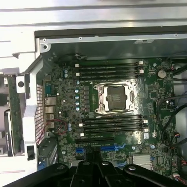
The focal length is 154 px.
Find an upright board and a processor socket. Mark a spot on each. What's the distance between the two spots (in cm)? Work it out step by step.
Upright board: at (13, 113), depth ≈ 30.3 cm
Processor socket: at (114, 97), depth ≈ 36.0 cm
Gap in the image plane ≈ 21.4 cm
Depth gap = 36.0 − 30.3 = 5.7 cm
Total distance = √(gap in the image plane² + depth gap²) = √(21.4² + 5.7²) = 22.1 cm
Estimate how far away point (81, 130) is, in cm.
34.9
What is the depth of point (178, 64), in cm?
37.7
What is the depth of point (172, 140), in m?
0.36
